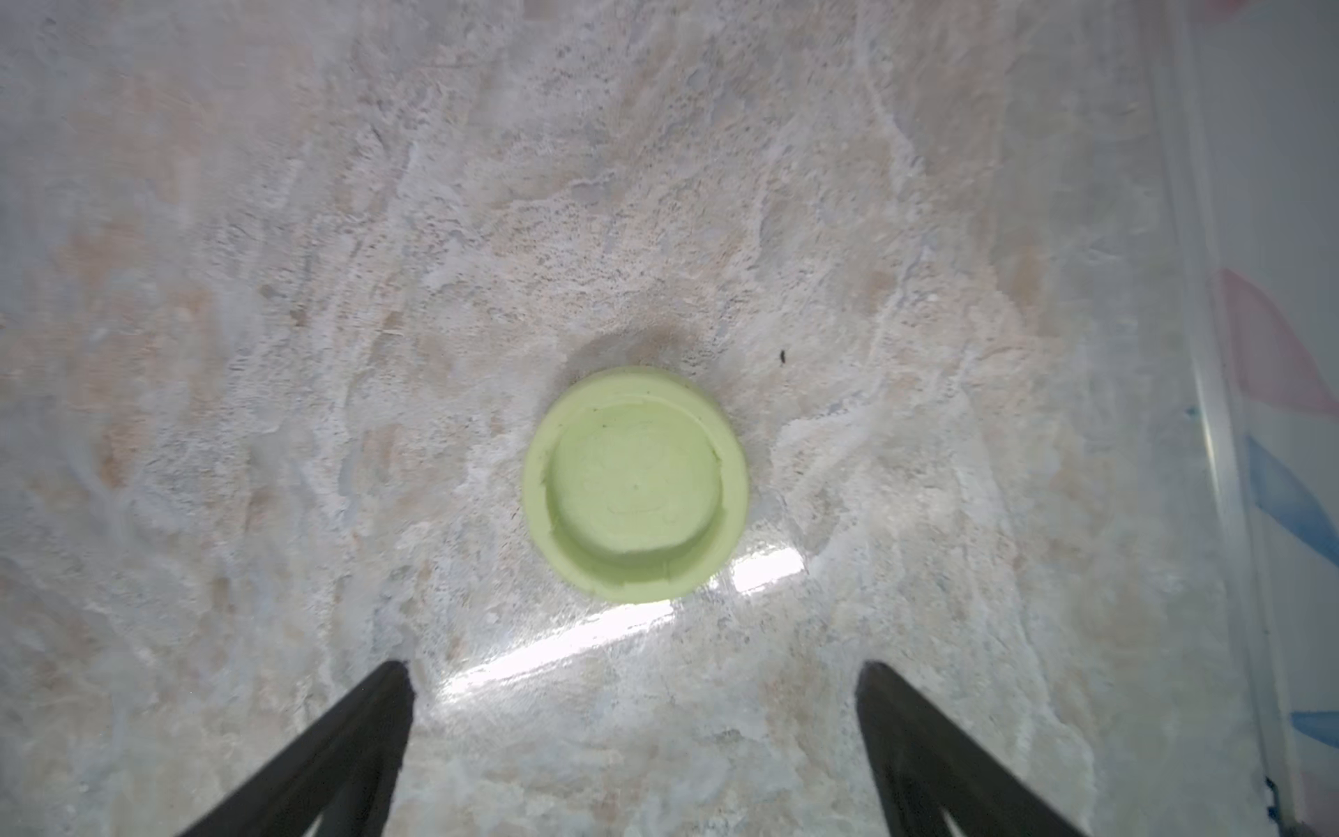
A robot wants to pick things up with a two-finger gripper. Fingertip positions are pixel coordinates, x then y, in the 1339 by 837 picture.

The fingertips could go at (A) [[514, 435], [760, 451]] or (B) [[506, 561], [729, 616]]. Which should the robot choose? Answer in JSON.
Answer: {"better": "A", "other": "slips"}

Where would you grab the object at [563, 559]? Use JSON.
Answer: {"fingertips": [[515, 463], [753, 494]]}

